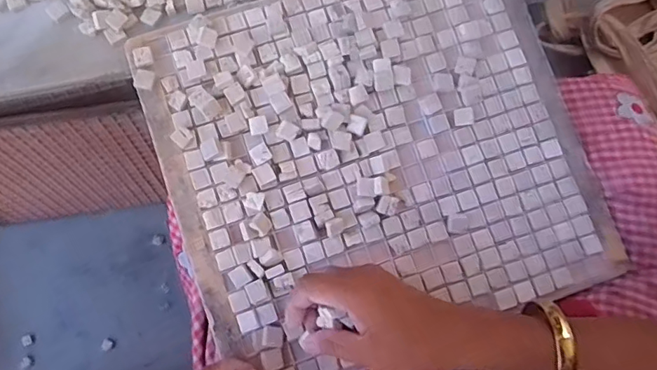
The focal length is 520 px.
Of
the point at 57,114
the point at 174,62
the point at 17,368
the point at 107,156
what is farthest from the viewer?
the point at 17,368

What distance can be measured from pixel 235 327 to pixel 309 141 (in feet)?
0.536

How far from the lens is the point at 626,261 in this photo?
1.519 feet

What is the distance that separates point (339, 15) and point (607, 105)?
257 mm

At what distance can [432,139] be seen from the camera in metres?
0.454

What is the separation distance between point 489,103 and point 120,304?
0.741 m

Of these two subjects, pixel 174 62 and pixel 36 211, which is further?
pixel 36 211

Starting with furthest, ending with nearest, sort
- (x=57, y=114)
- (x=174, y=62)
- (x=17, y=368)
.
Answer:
(x=17, y=368) > (x=57, y=114) > (x=174, y=62)

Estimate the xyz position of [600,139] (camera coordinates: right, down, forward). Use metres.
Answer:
(0.240, -0.041, 0.481)

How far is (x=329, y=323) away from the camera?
37.8cm

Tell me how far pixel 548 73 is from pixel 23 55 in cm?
46.6

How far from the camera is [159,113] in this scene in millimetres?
434

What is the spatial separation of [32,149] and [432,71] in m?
0.518

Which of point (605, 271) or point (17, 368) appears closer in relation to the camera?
point (605, 271)

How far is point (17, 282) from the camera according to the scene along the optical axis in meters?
0.876

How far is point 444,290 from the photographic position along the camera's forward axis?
439 millimetres

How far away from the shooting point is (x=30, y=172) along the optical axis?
72.2 centimetres

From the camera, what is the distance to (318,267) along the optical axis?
1.419ft

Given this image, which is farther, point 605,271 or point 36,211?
point 36,211

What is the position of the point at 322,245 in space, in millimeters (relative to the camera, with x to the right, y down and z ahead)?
(-6, 49, 431)

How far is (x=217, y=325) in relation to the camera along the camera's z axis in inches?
16.56

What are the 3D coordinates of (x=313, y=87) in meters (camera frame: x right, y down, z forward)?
(-0.014, -0.083, 0.442)

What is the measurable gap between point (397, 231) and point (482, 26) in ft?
0.642
